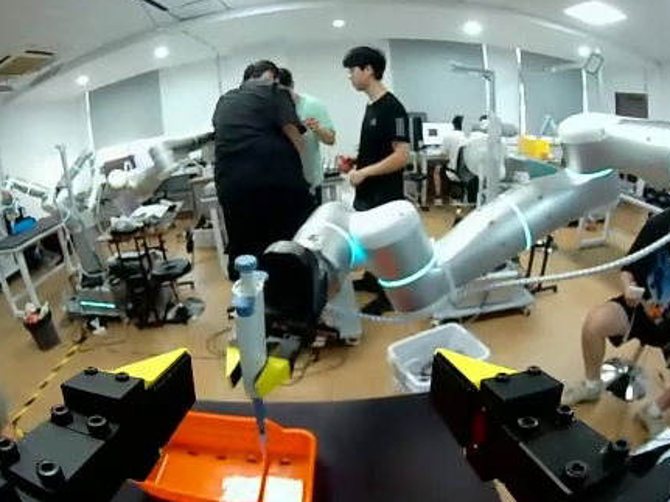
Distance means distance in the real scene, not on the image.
As the crow flies, pixel column 187, row 41 to pixel column 339, row 479 is 15 feet.
Measured from the camera, pixel column 187, row 41 sits behind pixel column 176, row 17 by 2 feet.
Of pixel column 529, row 198 and pixel column 27, row 226, the one in front from the camera's view is pixel column 529, row 198.
Measured in 3D, the distance from pixel column 92, row 305 to pixel column 106, row 45 is 10 feet.
Weighing pixel column 339, row 479 against pixel column 106, row 45 for camera distance, the nearer is pixel column 339, row 479.
Pixel column 92, row 305 lies at roughly 7 feet from the camera.
Pixel column 176, row 17 and pixel column 529, row 198 are 12 feet apart.
